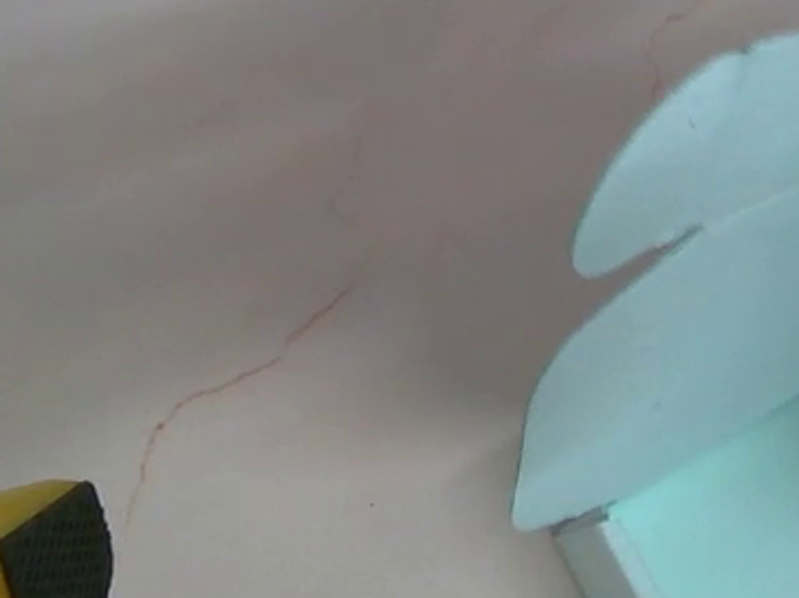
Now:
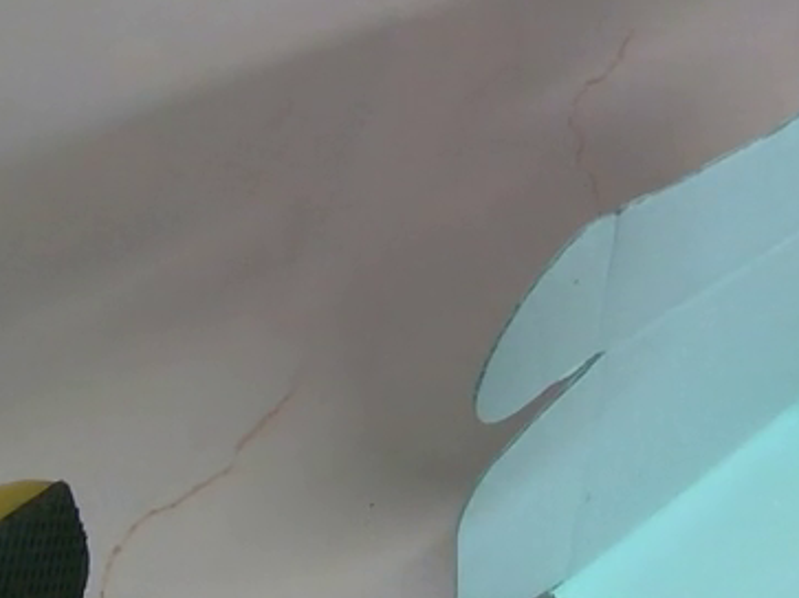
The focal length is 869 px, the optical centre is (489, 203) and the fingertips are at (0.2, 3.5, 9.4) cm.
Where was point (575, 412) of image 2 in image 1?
[663, 293]
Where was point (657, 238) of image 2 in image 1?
[779, 95]
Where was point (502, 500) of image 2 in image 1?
[578, 379]
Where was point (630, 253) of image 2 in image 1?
[750, 107]
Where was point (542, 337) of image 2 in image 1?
[649, 184]
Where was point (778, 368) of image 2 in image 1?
out of view
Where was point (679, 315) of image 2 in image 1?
[782, 202]
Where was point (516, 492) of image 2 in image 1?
[593, 374]
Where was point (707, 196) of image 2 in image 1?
out of view
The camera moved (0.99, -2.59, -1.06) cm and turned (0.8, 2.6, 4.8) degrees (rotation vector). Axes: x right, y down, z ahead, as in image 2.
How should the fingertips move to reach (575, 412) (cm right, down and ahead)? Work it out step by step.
Match in image 1: (663, 293)
Lens distortion: small
With the camera's turn undone = (663, 293) rotated by (-0.8, -2.6, -4.8) degrees = (630, 291)
Parallax in y = 291 - 412 = -121 px
Pixels from centre = 291 - 203 = 88 px
Depth = (focal length * move down - pixels from centre * move ahead) / parallax = (869 * (-2.59) - 88 * (-1.06)) / (-121) = (-2250.71 - (-93.28)) / (-121) = -2157.43 / (-121) = 17.8 cm
Right of the camera = (x - centre x) * depth / focal length = (575 - 489) * 17.8 / 869 = 1.8 cm
Down from the camera = (y - centre y) * depth / focal length = (412 - 203) * 17.8 / 869 = 4.3 cm
Offset = (right, down, depth) - fingertips = (1.8, 4.3, 17.8) - (0.2, 3.5, 9.4) = (1.6, 0.8, 8.4) cm
Is that point where the fingertips would close? no
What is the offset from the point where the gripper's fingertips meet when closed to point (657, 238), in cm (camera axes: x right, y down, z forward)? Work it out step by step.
Match in image 1: (779, 95)
Lens distortion: small
With the camera's turn undone = (779, 95) rotated by (-0.8, -2.6, -4.8) degrees = (726, 87)
Parallax in y = 87 - 238 = -151 px
Pixels from centre = 87 - 203 = -116 px
Depth = (focal length * move down - pixels from centre * move ahead) / parallax = (869 * (-2.59) - (-116) * (-1.06)) / (-151) = (-2250.71 - 122.96) / (-151) = -2373.67 / (-151) = 15.7 cm
Right of the camera = (x - centre x) * depth / focal length = (657 - 489) * 15.7 / 869 = 3.0 cm
Down from the camera = (y - centre y) * depth / focal length = (238 - 203) * 15.7 / 869 = 0.6 cm
Offset = (right, down, depth) - fingertips = (3.0, 0.6, 15.7) - (0.2, 3.5, 9.4) = (2.8, -2.9, 6.3) cm
Is that point where the fingertips would close? no
